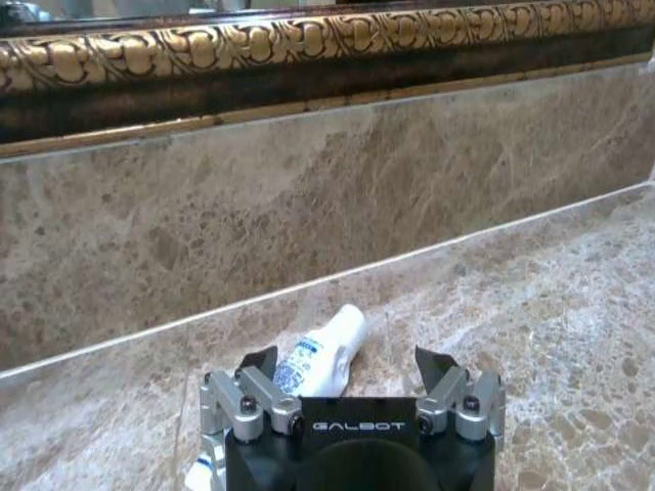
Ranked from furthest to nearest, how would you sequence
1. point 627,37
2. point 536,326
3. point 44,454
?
point 627,37
point 536,326
point 44,454

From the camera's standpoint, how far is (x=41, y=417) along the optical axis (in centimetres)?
23.3

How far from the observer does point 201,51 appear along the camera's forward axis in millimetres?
222

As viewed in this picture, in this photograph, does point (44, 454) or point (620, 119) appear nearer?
point (44, 454)

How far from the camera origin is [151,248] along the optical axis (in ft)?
0.875

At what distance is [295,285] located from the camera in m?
0.323

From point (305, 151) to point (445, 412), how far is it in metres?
0.202

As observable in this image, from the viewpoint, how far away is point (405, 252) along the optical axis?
1.168 ft

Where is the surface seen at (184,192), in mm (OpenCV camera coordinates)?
(-115, -35, 261)

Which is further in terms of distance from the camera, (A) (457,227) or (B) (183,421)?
(A) (457,227)

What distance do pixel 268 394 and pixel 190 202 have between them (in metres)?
0.173

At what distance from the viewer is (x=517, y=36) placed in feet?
0.984

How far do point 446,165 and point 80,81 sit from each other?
30.3cm

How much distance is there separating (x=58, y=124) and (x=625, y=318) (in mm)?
449

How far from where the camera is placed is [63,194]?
0.234m

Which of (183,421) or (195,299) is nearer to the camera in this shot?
(183,421)

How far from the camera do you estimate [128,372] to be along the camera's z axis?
0.258m

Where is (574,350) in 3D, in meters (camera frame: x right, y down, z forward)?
(0.190, 0.057, 0.259)

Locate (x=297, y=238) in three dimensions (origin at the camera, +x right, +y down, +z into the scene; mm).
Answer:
(-31, -10, 308)

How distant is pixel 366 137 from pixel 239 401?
0.718 feet

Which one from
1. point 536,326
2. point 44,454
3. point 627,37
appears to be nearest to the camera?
point 44,454

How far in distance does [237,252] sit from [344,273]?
0.347ft

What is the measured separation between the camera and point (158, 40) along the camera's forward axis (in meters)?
0.213
